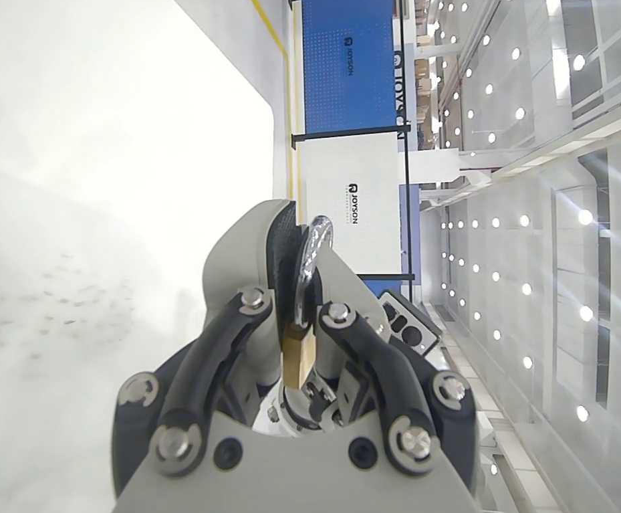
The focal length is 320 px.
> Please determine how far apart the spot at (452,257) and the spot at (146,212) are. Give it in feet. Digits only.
23.1
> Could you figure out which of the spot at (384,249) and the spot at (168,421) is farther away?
spot at (384,249)
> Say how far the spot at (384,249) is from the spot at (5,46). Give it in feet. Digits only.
9.7
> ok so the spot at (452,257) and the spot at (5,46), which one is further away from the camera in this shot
spot at (452,257)
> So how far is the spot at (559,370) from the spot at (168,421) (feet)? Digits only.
19.3
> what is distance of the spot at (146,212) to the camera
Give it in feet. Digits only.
1.0
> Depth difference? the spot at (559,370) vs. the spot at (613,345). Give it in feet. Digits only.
2.8
